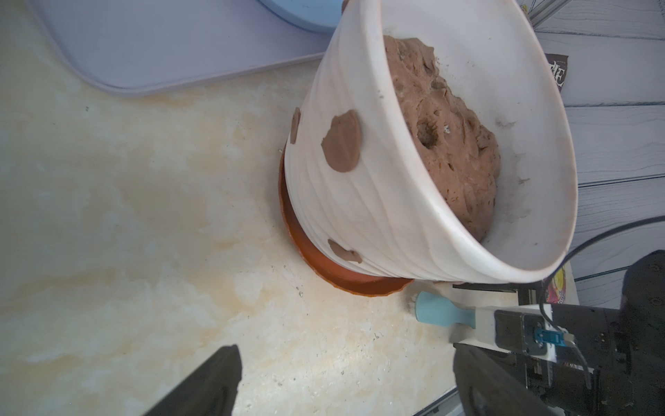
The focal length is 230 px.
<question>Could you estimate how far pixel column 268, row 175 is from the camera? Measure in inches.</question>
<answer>Estimated at 9.3 inches.</answer>
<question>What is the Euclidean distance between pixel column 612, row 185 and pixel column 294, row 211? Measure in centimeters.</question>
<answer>About 83.9 centimeters, straight-line.</answer>
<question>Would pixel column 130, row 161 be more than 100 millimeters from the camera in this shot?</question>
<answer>Yes</answer>
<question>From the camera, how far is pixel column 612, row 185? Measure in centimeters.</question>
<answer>About 59.9 centimeters.</answer>
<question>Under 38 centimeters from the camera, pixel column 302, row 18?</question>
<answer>Yes</answer>
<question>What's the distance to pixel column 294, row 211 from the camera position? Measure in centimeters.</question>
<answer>It's roughly 22.9 centimeters from the lens.</answer>
